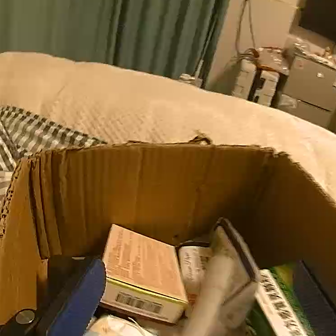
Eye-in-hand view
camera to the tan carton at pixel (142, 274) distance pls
Judging by eye, the tan carton at pixel (142, 274) is 23.2 cm from the camera.
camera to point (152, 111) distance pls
Judging by eye, point (152, 111) is 49.7 cm from the camera.
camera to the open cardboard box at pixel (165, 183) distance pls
Judging by eye, the open cardboard box at pixel (165, 183) is 29.3 cm from the camera.
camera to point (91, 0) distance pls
Judging by eye, point (91, 0) is 188.7 cm from the camera.
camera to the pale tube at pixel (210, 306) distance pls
Judging by eye, the pale tube at pixel (210, 306) is 20.8 cm from the camera.
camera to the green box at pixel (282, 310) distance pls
Judging by eye, the green box at pixel (282, 310) is 20.4 cm from the camera.
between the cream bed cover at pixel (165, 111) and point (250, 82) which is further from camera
Of the cream bed cover at pixel (165, 111) and point (250, 82), the more distant from the viewpoint is point (250, 82).
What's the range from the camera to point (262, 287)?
Point (262, 287) appears at a camera distance of 22.4 cm.
